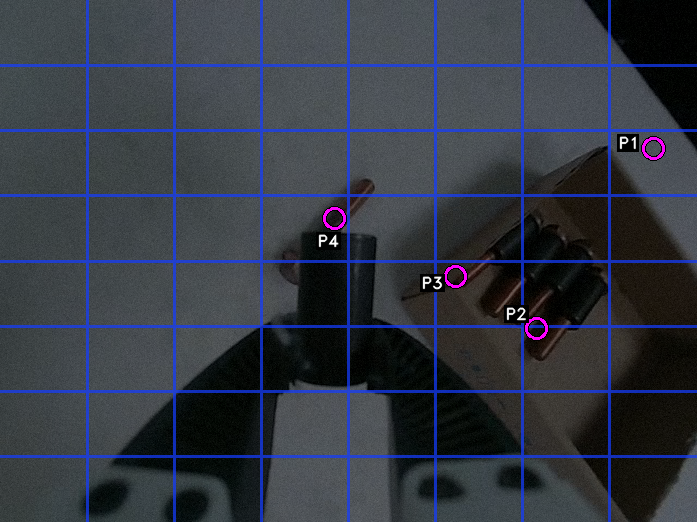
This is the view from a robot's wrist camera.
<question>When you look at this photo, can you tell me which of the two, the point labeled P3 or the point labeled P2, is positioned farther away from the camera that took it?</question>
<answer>The point labeled P2</answer>
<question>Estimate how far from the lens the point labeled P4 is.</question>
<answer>10.0 in</answer>
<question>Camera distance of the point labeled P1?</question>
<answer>13.9 in</answer>
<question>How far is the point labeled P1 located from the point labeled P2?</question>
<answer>7.0 in</answer>
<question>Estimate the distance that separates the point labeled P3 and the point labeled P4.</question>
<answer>2.8 in</answer>
